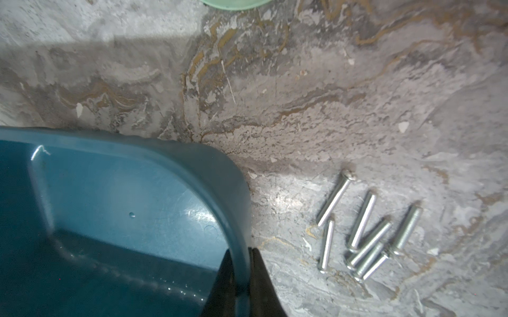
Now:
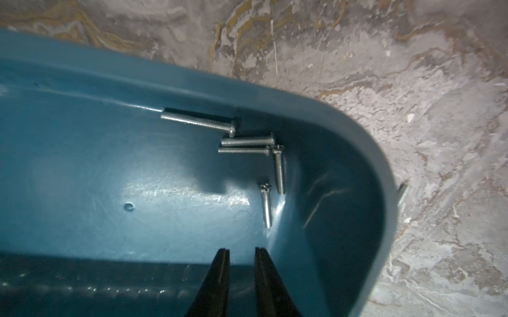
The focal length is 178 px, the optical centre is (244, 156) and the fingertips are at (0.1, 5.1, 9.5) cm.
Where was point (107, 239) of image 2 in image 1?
[122, 236]
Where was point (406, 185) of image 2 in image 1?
[417, 207]
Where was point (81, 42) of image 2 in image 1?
[108, 105]
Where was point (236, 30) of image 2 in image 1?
[196, 76]
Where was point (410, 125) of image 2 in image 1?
[405, 135]
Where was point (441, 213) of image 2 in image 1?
[498, 248]
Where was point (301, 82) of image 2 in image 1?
[258, 107]
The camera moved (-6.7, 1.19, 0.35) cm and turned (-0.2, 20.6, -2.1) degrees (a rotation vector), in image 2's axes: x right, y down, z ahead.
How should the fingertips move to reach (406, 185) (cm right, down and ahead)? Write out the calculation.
Match in image 1: (417, 207)
Lens distortion: small
Corrected for the turn = (417, 207) rotated by (0.2, -20.6, 2.1) degrees = (320, 199)
Shift in x = 320 − 406 = -86 px
Pixels from centre = 320 − 244 = 76 px
Depth = (focal length × move right − pixels from centre × move ahead) / shift = (178 × (-6.7) − 76 × 0.35) / (-86) = (-1192.6 − 26.6) / (-86) = -1219.2 / (-86) = 14.2 cm
Right of the camera = (x − centre x) × depth / focal length = (406 − 244) × 14.2 / 178 = 12.9 cm
Down from the camera = (y − centre y) × depth / focal length = (185 − 156) × 14.2 / 178 = 2.3 cm
Offset = (right, down, depth) − fingertips = (12.9, 2.3, 14.2) − (0.1, 5.1, 9.5) = (12.8, -2.8, 4.7) cm
Between the fingers? no
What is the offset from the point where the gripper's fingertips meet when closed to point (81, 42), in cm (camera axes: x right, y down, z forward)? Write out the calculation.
Match in image 1: (108, 105)
Lens distortion: small
Corrected for the turn = (108, 105) rotated by (0.2, -20.6, 2.1) degrees = (-37, 70)
Shift in x = -37 − 81 = -118 px
Pixels from centre = -37 − 244 = -281 px
Depth = (focal length × move right − pixels from centre × move ahead) / shift = (178 × (-6.7) − (-281) × 0.35) / (-118) = (-1192.6 − (-98.35)) / (-118) = -1094.25 / (-118) = 9.3 cm
Right of the camera ≈ -8.6 cm
Down from the camera ≈ -5.5 cm
Offset = (right, down, depth) − fingertips = (-8.6, -5.5, 9.3) − (0.1, 5.1, 9.5) = (-8.7, -10.6, -0.2) cm
Between the fingers? no
